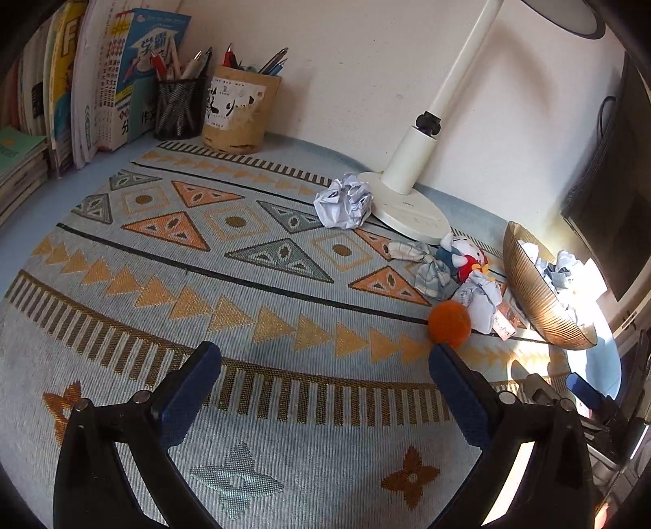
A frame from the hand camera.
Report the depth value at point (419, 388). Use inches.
6.1 in

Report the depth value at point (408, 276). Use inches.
9.6 in

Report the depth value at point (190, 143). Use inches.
11.6 in

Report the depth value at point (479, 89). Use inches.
10.9 in

